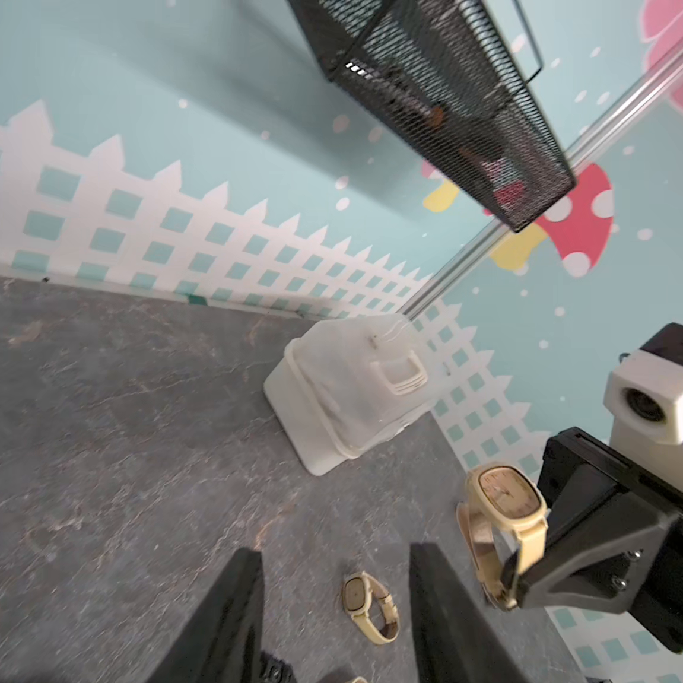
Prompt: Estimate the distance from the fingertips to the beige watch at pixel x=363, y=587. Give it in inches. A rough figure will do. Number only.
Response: 15

